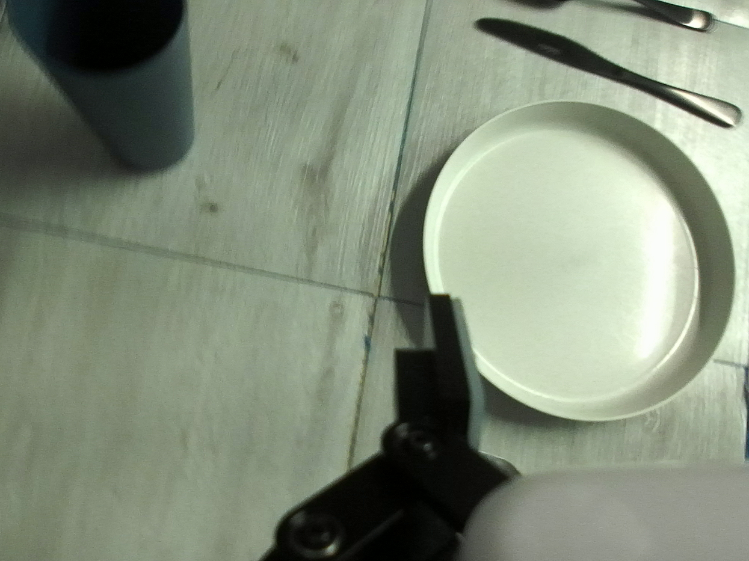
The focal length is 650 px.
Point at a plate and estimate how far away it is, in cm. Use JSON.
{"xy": [576, 237], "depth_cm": 51.0}
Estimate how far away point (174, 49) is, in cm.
34.6
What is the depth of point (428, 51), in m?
0.521
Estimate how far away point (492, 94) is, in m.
0.524
